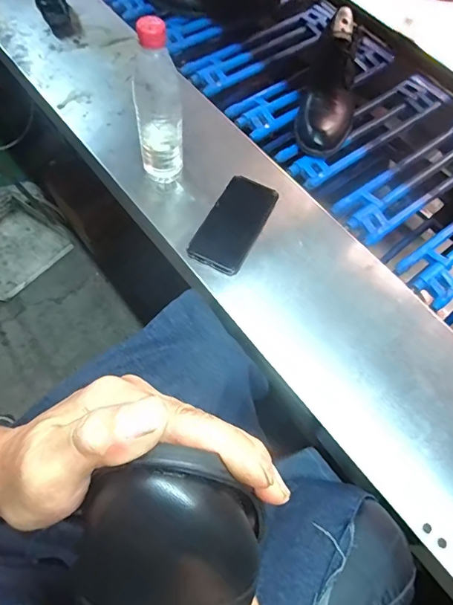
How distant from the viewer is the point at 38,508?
0.17 meters

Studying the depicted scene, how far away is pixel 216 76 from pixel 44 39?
1.141 ft

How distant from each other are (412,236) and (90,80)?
764 millimetres

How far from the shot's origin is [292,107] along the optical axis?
830mm

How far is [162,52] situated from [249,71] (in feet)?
1.51

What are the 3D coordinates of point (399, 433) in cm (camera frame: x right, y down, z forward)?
(21.3, 16.2, 51.8)

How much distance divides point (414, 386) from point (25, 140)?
5.962 ft

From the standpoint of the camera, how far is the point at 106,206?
1457 mm

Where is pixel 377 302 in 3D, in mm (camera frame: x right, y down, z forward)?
(213, 1, 594)

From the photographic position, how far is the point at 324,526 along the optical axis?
44.1 centimetres

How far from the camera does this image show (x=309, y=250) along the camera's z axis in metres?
0.63

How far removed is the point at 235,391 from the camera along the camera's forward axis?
497mm

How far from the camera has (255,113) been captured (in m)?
0.82

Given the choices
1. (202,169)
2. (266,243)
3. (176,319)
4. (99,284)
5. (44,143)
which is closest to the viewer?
(176,319)

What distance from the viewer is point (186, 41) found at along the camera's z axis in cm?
91.8

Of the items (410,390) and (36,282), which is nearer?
(410,390)

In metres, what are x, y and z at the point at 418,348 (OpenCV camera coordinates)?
(0.258, 0.062, 0.564)

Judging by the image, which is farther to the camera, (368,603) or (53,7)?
(53,7)

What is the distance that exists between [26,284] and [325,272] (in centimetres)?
122.4

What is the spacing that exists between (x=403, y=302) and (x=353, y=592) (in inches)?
14.14

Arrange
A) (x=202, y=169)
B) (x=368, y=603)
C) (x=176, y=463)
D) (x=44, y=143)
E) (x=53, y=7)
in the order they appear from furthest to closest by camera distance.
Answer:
1. (x=44, y=143)
2. (x=53, y=7)
3. (x=202, y=169)
4. (x=368, y=603)
5. (x=176, y=463)

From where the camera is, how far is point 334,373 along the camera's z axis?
1.813 ft

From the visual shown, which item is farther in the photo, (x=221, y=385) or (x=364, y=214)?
(x=364, y=214)
